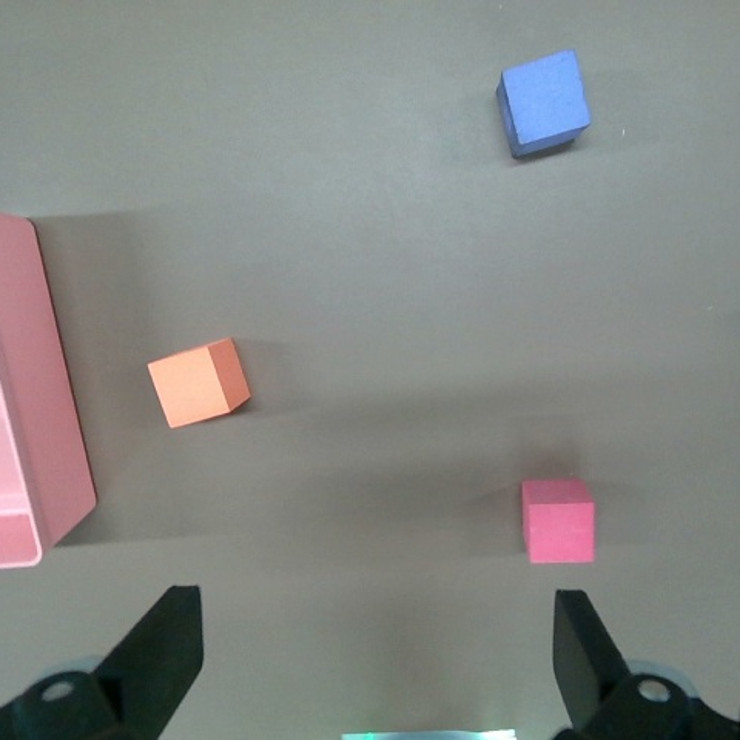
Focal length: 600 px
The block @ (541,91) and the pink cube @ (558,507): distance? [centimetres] 34.9 cm
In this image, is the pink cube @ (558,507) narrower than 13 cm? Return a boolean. true
